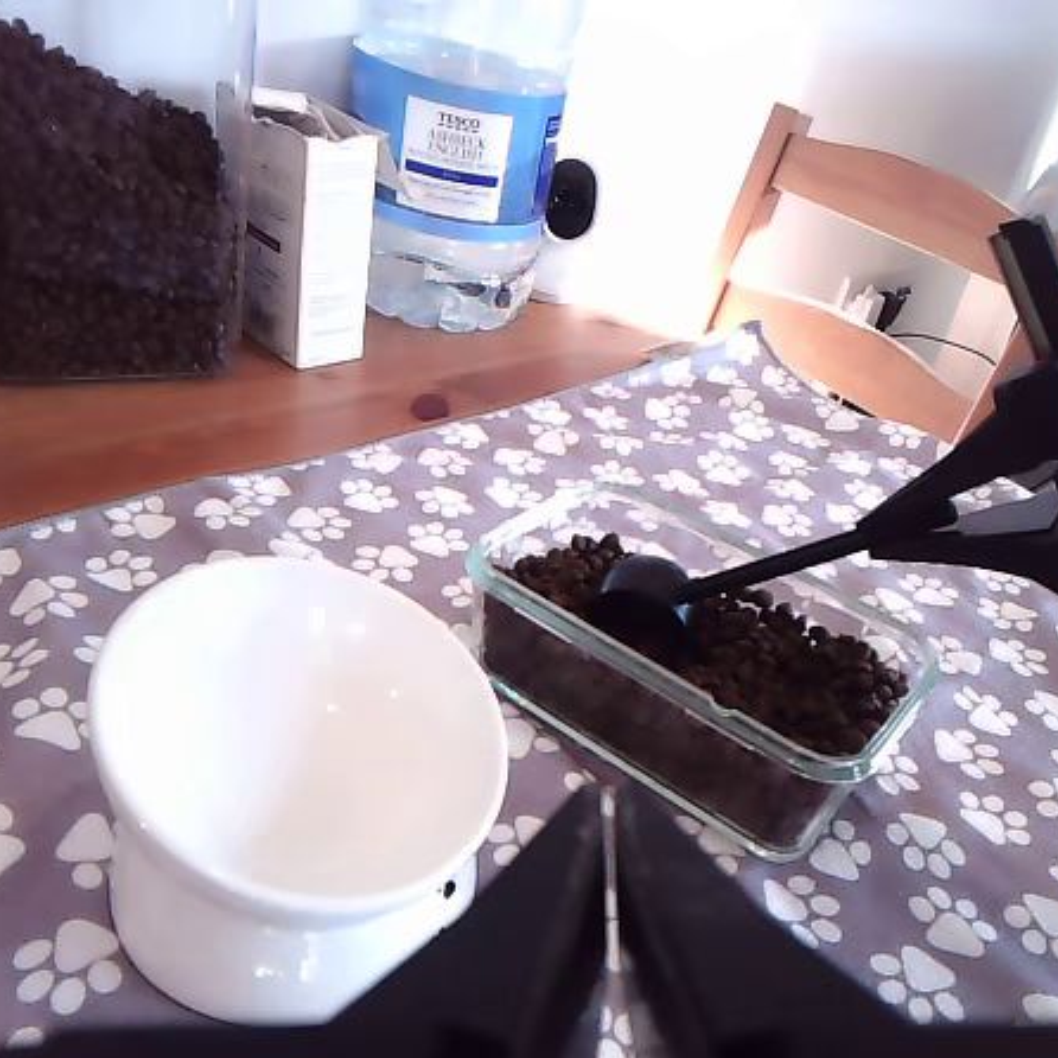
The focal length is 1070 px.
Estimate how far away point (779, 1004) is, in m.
0.081
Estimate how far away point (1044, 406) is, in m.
0.335
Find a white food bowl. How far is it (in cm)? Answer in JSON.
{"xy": [300, 741], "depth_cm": 36.3}
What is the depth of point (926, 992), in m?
0.379
